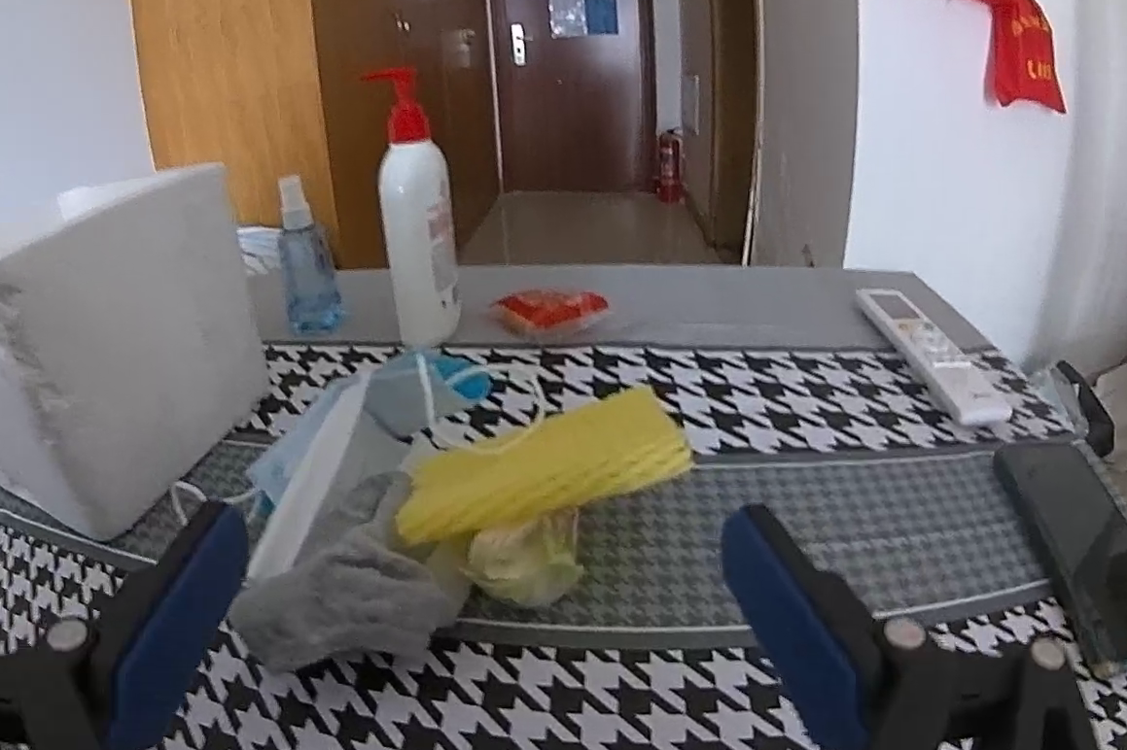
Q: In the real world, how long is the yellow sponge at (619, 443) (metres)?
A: It measures roughly 0.114 m.
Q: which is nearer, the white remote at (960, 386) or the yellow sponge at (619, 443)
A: The yellow sponge is nearer the lens.
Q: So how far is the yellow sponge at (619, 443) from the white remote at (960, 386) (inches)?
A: Close to 10.5 in.
